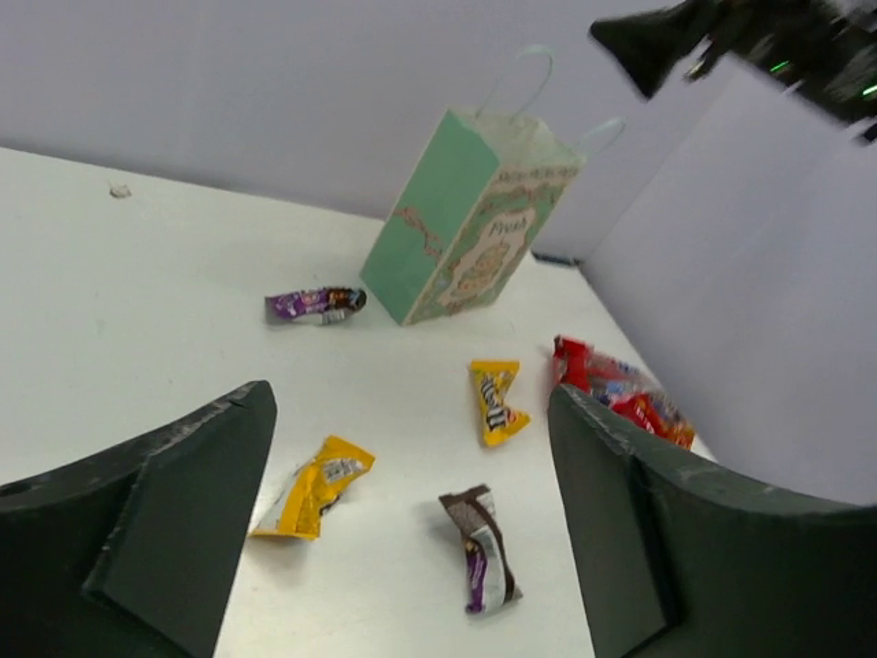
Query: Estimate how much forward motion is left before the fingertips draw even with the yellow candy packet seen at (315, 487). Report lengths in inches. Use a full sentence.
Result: The forward offset of the yellow candy packet seen at (315, 487) from the gripper's fingertips along the gripper's axis is 4.7 inches.
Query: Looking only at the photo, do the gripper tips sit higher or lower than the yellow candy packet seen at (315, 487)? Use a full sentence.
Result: In the photo, the gripper tips appear higher than the yellow candy packet seen at (315, 487).
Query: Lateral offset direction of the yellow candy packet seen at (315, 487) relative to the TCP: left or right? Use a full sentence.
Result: Aligning the TCP with the yellow candy packet seen at (315, 487) requires a shift to the left.
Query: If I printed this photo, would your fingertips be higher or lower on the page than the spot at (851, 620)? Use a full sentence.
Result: In the photo, the fingertips appear higher than the spot at (851, 620).
